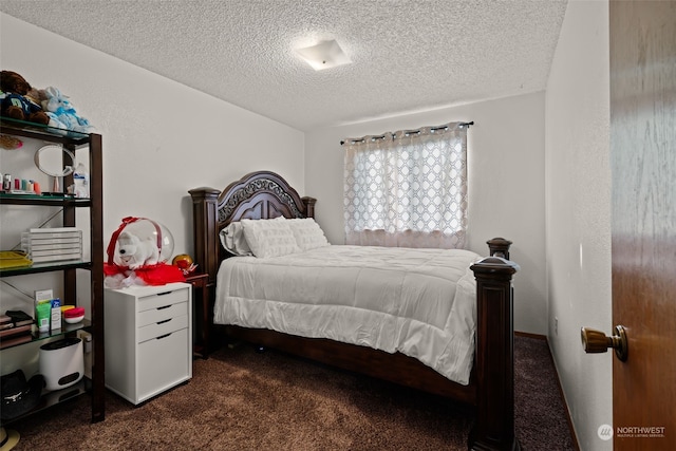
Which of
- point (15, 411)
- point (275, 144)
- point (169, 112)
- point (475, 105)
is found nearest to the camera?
point (15, 411)

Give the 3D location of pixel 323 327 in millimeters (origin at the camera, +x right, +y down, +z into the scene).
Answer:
(-97, 700, 2164)

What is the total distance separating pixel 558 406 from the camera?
1.94 meters

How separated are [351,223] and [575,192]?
107 inches

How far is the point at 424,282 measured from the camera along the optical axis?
1.86 metres

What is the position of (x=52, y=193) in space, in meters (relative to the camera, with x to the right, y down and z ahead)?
(-1.65, -0.18, 1.83)

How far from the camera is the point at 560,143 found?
212cm

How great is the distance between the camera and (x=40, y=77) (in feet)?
6.70

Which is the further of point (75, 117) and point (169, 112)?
point (169, 112)

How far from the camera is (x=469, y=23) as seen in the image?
6.68 ft

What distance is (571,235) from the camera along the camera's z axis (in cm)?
174

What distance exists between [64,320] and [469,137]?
3773 millimetres

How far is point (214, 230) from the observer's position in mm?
2885

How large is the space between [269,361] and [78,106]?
236 centimetres

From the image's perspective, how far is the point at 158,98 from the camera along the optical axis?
273 cm

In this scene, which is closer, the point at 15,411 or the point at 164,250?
the point at 15,411

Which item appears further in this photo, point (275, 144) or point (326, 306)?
point (275, 144)

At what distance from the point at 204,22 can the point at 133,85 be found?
963mm

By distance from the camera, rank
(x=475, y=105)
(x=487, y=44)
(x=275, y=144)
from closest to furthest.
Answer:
(x=487, y=44) → (x=475, y=105) → (x=275, y=144)

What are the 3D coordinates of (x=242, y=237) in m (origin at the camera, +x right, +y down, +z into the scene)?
(-0.92, 0.11, 3.05)

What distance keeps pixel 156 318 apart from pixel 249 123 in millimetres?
2408

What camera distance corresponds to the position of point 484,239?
11.2 ft

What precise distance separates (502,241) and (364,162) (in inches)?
73.8
